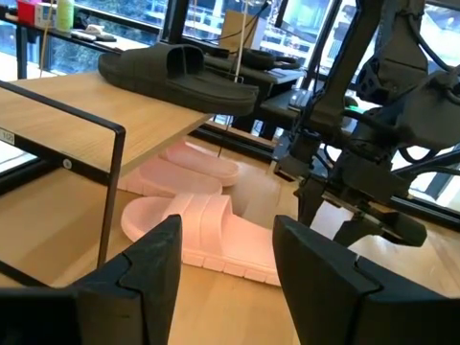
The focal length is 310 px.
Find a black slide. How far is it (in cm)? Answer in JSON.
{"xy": [159, 71], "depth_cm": 41.0}
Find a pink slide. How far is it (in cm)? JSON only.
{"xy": [225, 242], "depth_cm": 37.4}
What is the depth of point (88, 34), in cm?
242.7
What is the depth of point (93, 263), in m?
0.320
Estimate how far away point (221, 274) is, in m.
0.348
